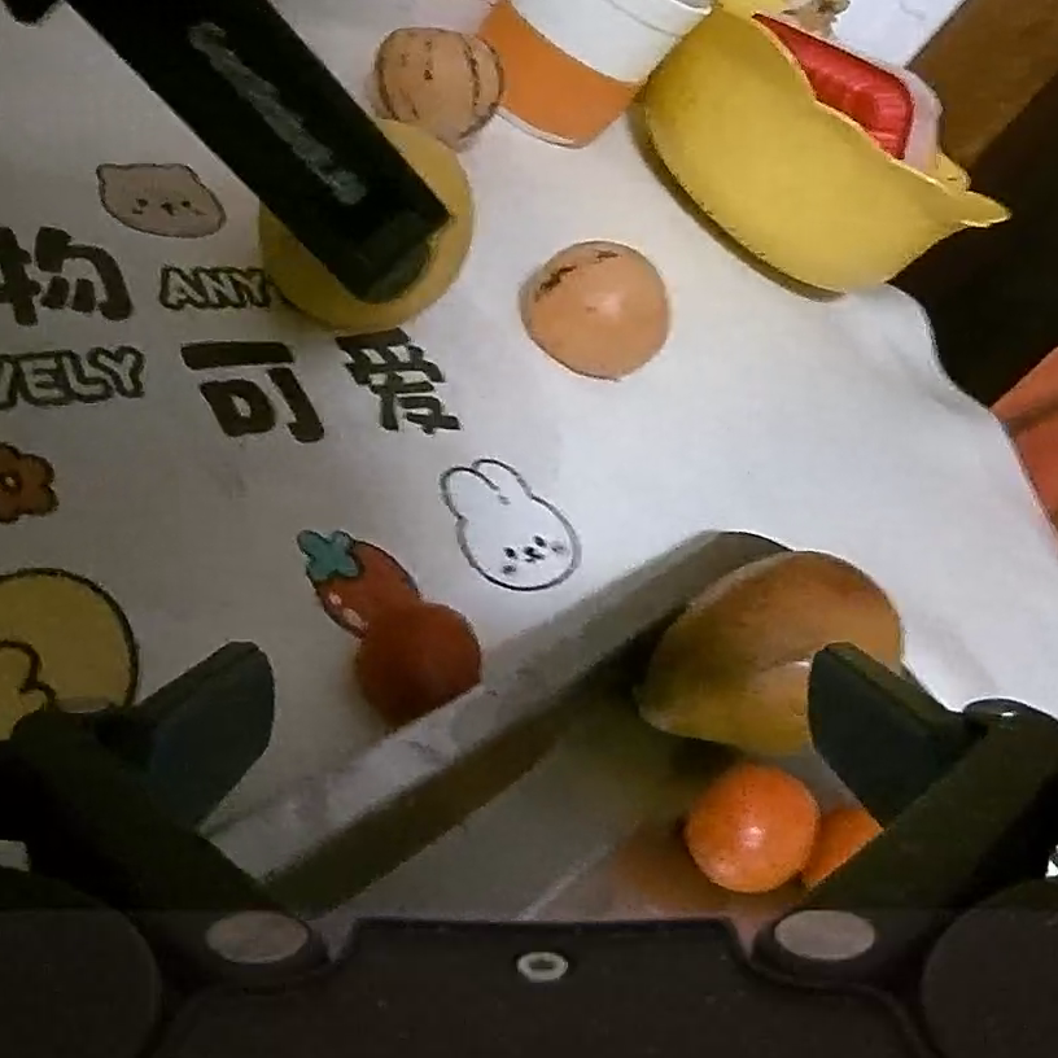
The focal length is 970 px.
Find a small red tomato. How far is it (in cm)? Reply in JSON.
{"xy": [419, 656], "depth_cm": 18.6}
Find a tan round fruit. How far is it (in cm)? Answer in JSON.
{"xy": [599, 300], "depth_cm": 30.5}
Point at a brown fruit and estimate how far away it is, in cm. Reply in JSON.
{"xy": [729, 668], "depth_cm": 21.3}
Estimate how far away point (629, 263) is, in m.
0.31
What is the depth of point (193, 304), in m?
0.23
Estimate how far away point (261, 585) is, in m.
0.19
